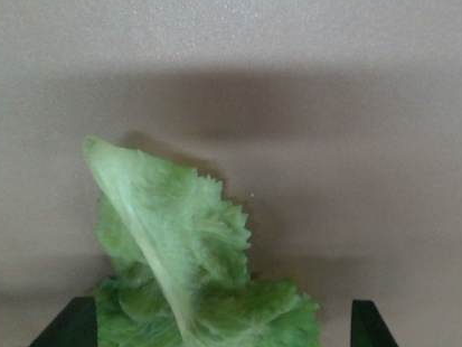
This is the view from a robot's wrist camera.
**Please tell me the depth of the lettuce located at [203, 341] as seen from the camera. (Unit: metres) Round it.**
Somewhere near 0.18 m.

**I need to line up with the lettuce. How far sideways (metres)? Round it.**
About 0.01 m left.

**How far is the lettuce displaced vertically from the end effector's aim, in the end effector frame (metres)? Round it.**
About 0.02 m down.

